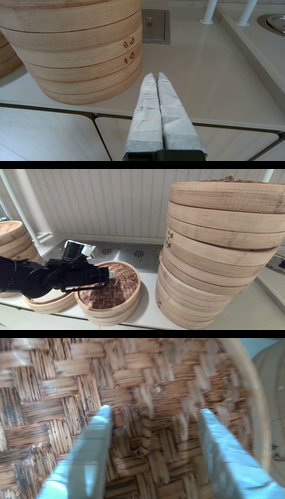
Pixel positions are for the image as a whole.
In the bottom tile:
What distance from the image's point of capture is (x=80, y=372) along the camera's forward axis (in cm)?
14.1

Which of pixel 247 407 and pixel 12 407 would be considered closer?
pixel 12 407

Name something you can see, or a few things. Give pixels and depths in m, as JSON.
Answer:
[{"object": "lid", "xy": [38, 386], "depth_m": 0.132}]

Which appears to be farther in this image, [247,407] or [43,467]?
[247,407]

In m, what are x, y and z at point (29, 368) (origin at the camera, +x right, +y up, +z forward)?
(-0.078, 0.034, 0.132)

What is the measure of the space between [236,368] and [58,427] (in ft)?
0.585

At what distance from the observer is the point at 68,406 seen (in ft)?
0.442

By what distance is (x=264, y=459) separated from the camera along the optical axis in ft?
0.609

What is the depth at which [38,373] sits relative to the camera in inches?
5.25

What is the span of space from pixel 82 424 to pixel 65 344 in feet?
0.196

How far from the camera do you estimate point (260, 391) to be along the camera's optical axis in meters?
0.195

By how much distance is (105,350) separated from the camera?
14.9 centimetres

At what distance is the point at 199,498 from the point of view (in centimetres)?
16.4

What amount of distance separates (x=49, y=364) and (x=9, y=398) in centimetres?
3.5

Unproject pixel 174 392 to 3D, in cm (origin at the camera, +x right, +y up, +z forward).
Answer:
(2.7, 2.2, 16.4)

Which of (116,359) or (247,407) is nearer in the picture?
(116,359)

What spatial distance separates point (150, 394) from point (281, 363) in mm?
199

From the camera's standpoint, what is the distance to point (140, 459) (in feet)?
0.483
